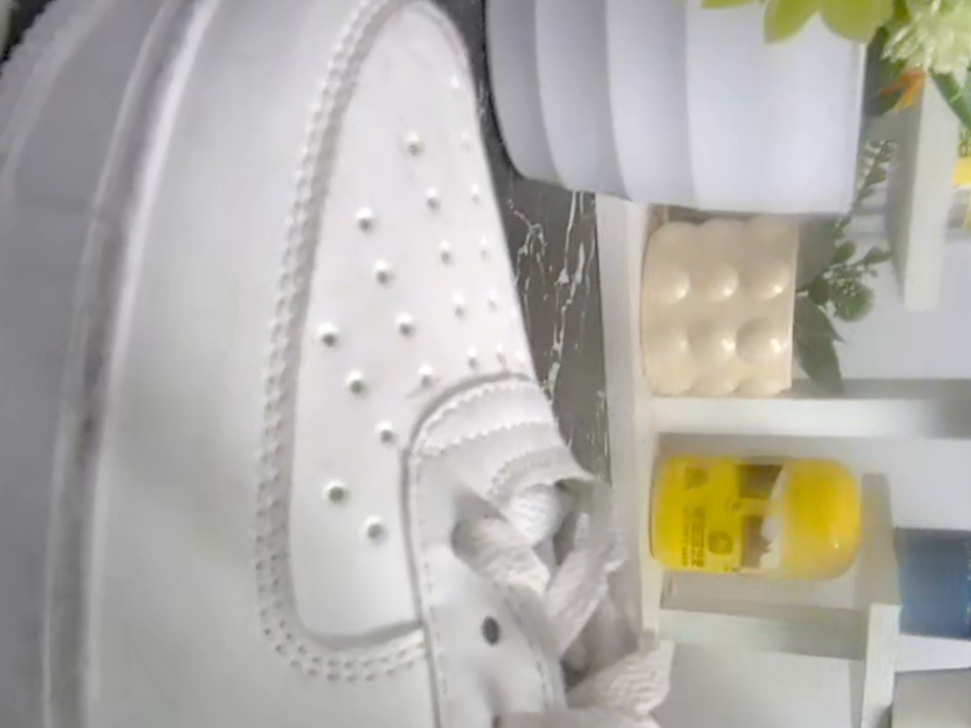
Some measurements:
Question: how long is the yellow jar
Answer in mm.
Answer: 124 millimeters.

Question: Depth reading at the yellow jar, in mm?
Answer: 563 millimeters.

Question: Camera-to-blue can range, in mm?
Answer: 543 millimeters.

